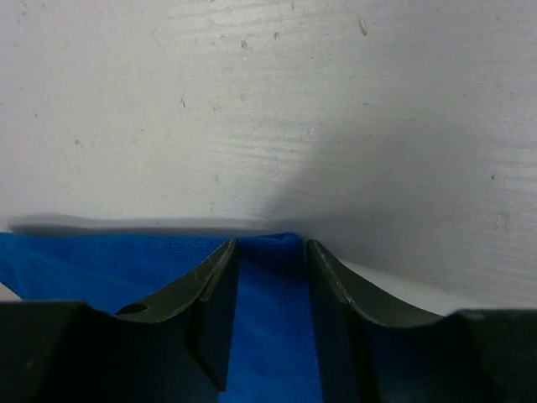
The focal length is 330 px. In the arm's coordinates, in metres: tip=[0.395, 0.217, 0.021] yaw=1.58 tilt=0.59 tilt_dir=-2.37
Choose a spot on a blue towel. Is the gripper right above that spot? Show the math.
Blue towel: at (109, 272)
Spot straight below the gripper: (275, 243)
Gap right in the image: about -0.118 m
Gap up in the image: about -0.052 m
Image right, in the arm's axes = (cos(yaw), sin(yaw)) = (cos(1.58), sin(1.58)) = (-0.009, 1.000)
Image up, in the arm's axes = (-sin(yaw), cos(yaw)) = (-1.000, -0.009)
Move = gap right * image right + gap up * image up = -0.118 * (-0.009, 1.000) + (-0.052) * (-1.000, -0.009) = (0.053, -0.118) m
Target = tip + move = (0.395, 0.217) + (0.053, -0.118) = (0.448, 0.099) m
Distance to move = sqrt(0.053^2 + (-0.118)^2) = 0.129 m
Lined up (within 0.02 m)? 0.129 >= 0.02, so no
